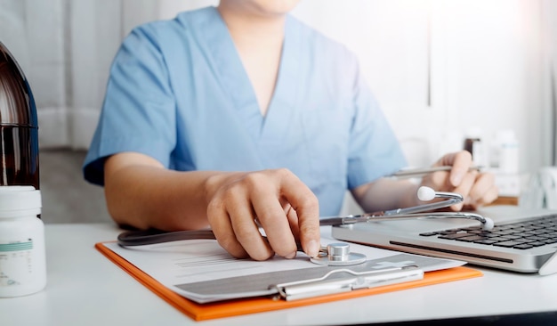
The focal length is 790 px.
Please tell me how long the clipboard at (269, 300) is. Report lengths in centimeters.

Somewhere around 26.5 cm.

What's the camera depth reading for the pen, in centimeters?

That's 93.9 cm.

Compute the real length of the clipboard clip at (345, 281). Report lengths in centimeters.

I make the clipboard clip at (345, 281) about 11.3 cm.

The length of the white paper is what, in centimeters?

It's about 28.4 cm long.

